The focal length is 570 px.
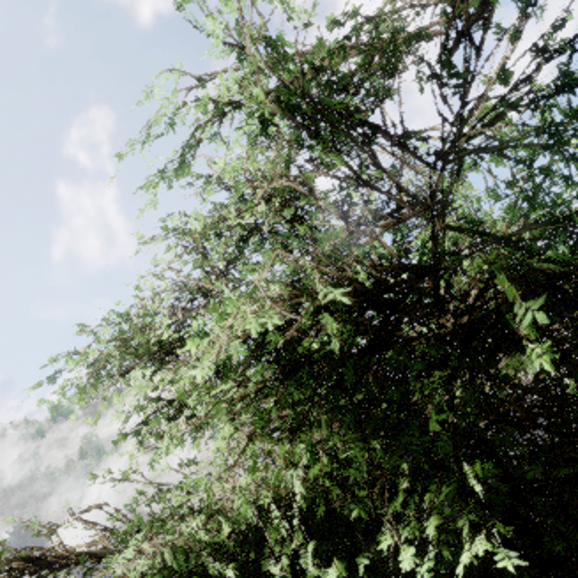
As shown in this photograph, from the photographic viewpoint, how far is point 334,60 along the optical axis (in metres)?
2.08

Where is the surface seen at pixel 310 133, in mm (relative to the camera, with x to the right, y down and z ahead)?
(74, -610, 2136)

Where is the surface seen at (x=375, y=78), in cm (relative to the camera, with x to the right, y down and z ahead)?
(27, -70, 182)

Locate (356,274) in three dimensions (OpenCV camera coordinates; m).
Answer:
(0.30, -0.09, 2.64)

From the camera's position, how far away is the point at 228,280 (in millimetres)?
5147

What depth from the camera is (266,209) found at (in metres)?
4.28

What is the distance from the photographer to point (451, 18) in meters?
1.97

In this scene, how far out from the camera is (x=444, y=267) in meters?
2.58

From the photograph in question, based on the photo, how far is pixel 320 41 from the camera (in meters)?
1.95

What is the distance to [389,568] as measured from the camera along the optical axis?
3.22m

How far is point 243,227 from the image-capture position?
5.24 meters

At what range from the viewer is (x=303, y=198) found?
2304 mm
